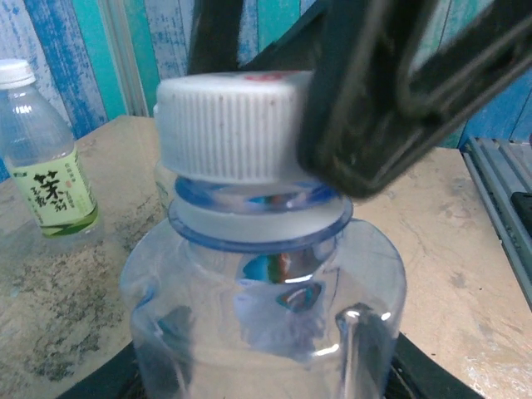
[request] If this image were rotated 180 degrees, which side of the gripper would the bottle at <37, 145> be on, right or left?
[reply] Right
[request] Rotating the image by a full turn, which half holds the bottle at <37, 145>, right or left?
[reply] Left
[request] After a vertical cut through the gripper's center, which piece, right or left, should I keep to get rid of the plain white cap at <15, 71>?
[reply] Right
